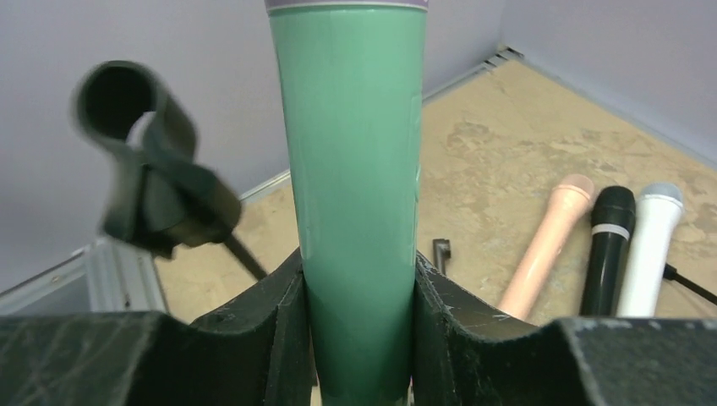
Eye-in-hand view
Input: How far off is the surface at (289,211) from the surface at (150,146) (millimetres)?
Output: 384 mm.
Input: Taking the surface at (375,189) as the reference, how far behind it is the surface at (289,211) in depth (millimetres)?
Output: 470 mm.
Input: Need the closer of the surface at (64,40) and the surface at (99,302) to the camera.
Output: The surface at (64,40).
